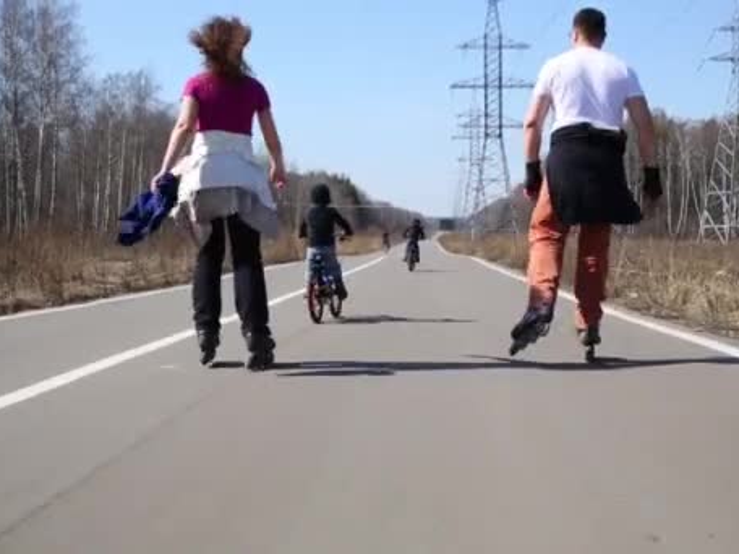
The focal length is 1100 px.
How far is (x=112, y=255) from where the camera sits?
28.0 meters

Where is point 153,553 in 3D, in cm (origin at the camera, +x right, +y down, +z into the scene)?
(-67, 85, 341)

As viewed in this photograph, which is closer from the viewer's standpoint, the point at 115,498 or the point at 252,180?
the point at 115,498

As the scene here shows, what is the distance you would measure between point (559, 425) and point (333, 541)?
199 cm

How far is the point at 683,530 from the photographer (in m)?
3.55

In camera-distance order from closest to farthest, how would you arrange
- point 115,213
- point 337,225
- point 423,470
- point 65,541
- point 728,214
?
1. point 65,541
2. point 423,470
3. point 337,225
4. point 728,214
5. point 115,213

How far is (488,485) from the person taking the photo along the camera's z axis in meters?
4.15

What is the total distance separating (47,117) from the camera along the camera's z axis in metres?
57.1

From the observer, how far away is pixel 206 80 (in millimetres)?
7165

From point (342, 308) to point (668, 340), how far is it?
5.56 m

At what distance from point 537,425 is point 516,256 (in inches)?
1173

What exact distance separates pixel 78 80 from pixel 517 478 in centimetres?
5790

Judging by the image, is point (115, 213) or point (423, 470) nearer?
point (423, 470)

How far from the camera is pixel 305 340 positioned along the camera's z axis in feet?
30.7

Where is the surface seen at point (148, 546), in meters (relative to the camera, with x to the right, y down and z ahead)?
(-0.69, 0.85, 3.47)

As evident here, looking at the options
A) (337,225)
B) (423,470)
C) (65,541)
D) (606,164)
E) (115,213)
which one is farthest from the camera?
(115,213)

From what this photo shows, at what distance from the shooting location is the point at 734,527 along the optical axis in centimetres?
356

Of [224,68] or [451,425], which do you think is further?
[224,68]

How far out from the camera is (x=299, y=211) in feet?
209

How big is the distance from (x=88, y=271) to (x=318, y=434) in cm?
1763

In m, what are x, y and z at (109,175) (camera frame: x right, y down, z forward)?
(-16.94, -6.60, 72.12)

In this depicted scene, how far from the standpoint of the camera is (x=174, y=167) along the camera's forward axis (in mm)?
7396

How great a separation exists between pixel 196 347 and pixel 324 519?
5063mm
